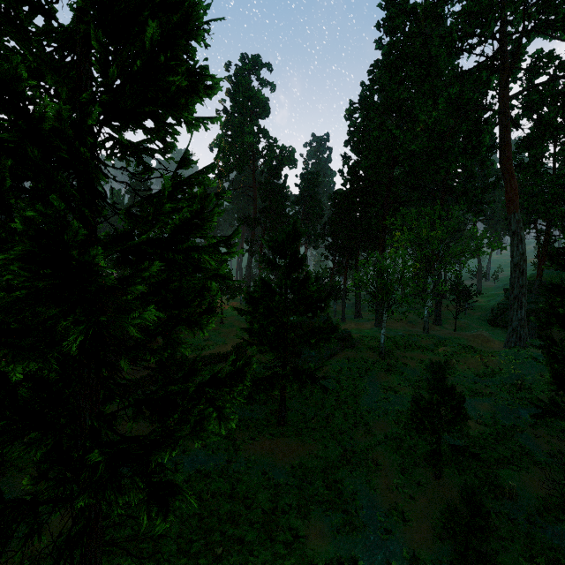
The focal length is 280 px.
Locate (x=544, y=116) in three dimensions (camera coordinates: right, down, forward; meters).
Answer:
(30.46, -19.26, 32.88)

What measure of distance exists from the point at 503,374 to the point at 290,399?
1900cm

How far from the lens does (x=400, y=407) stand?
20203 millimetres

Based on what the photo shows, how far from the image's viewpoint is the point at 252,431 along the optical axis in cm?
1912

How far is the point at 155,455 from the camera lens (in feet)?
18.2

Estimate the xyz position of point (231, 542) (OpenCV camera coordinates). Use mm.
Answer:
(-2239, 11468, 12461)

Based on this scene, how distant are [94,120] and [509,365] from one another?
3286cm

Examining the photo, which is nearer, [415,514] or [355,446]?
[415,514]

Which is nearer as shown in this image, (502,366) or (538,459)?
(538,459)

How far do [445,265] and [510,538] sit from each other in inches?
1155

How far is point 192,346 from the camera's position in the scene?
36.4m

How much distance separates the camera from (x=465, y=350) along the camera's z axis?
28234 mm

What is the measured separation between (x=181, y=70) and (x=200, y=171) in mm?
2234

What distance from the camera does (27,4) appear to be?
18.5ft

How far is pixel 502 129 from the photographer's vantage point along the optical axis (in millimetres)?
28484

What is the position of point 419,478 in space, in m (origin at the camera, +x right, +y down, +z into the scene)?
(7.16, 10.24, 14.73)

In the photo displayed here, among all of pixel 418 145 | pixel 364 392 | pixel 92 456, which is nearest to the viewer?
pixel 92 456

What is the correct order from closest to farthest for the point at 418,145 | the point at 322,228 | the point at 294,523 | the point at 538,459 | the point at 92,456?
the point at 92,456
the point at 294,523
the point at 538,459
the point at 418,145
the point at 322,228

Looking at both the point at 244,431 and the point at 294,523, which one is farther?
the point at 244,431

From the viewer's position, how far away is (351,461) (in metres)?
16.6

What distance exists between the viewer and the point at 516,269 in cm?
2788

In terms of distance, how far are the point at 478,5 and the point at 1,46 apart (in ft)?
126

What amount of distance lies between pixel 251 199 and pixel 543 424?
68019 mm
